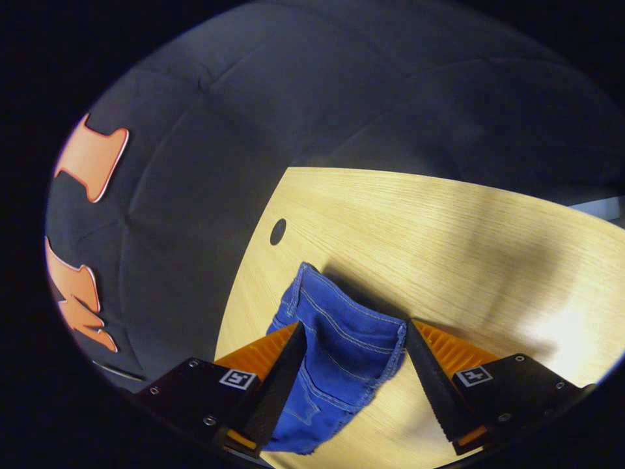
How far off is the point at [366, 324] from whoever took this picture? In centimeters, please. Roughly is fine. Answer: 12
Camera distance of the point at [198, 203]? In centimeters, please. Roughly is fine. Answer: 42
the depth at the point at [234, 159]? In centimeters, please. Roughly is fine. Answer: 43
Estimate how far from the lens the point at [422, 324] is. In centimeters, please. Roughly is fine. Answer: 11
